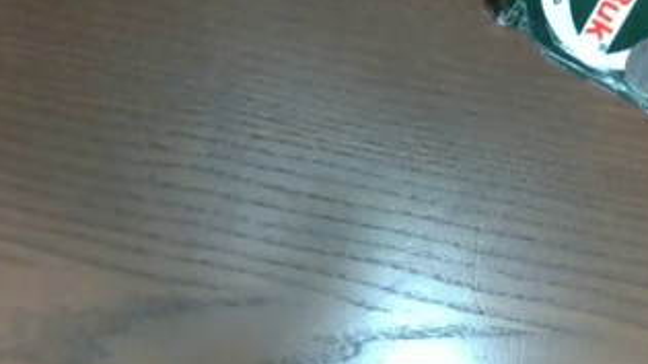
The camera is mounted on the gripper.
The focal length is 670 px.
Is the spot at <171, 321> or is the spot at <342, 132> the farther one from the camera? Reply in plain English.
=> The spot at <171, 321> is more distant.
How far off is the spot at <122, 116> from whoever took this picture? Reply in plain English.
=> It's 25.0 centimeters away.
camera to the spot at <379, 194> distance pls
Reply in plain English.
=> Roughly 24.6 centimeters.
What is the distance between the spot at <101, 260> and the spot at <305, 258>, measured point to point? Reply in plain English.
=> They're about 7.7 centimeters apart.
